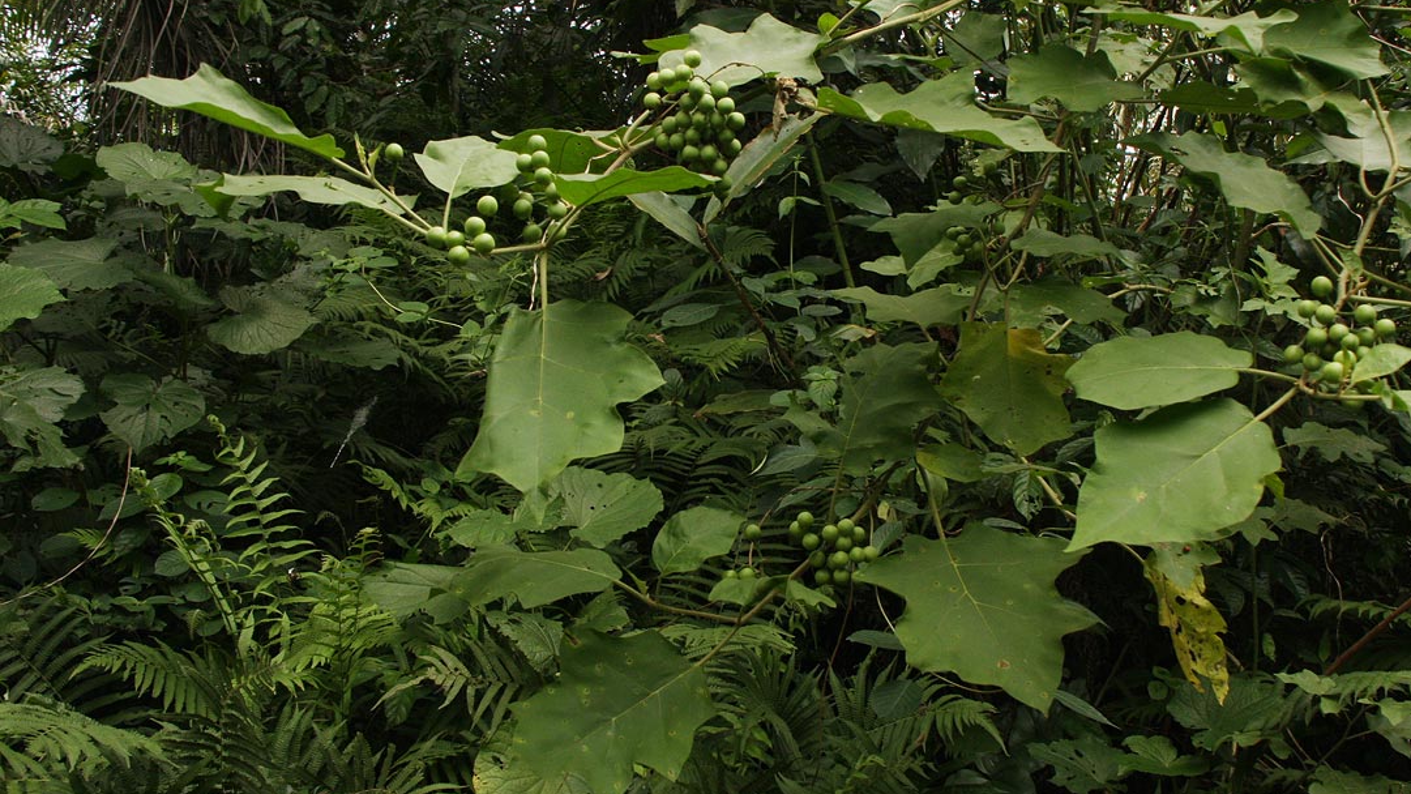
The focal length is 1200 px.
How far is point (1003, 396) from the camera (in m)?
1.162
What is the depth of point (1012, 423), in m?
1.157
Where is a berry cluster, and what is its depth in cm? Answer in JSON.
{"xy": [514, 203], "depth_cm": 93.2}
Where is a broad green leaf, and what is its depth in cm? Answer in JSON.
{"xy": [984, 609], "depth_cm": 102.3}
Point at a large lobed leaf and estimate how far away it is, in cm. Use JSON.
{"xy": [606, 716], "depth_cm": 103.7}
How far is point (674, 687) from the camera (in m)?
1.069
